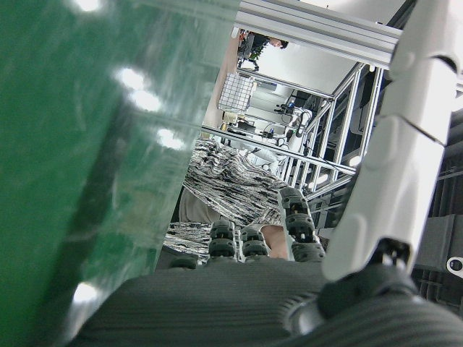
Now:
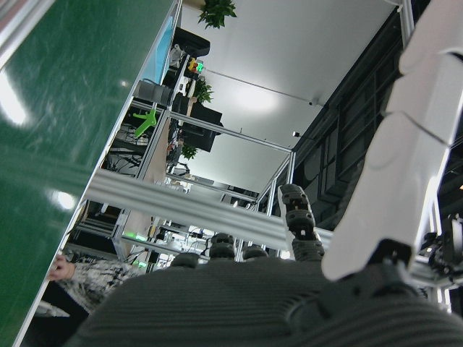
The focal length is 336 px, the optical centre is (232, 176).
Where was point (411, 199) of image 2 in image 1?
moved
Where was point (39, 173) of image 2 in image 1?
out of view
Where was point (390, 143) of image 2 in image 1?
moved
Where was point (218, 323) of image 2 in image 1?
on the gripper
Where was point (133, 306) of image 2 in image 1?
on the gripper
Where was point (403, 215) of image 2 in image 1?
moved
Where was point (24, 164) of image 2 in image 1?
out of view
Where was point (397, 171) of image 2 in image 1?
moved
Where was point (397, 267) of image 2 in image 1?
on the gripper
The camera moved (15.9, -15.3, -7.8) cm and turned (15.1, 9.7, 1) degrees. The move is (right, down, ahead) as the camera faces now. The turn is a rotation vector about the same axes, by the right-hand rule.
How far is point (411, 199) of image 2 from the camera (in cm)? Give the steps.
Match in image 1: it moved, so can't triangulate
Depth by eye: about 9.0 cm
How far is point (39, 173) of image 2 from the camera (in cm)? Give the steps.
Match in image 1: out of view, so can't triangulate
Depth by eye: about 28.2 cm
